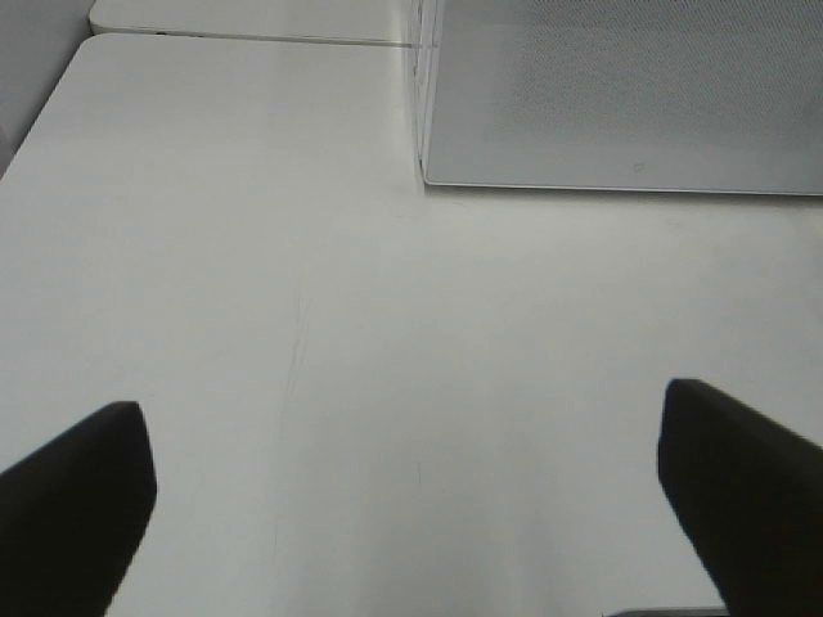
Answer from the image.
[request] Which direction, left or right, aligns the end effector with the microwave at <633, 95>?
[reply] Easy: right.
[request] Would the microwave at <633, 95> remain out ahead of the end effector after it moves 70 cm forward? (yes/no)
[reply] no
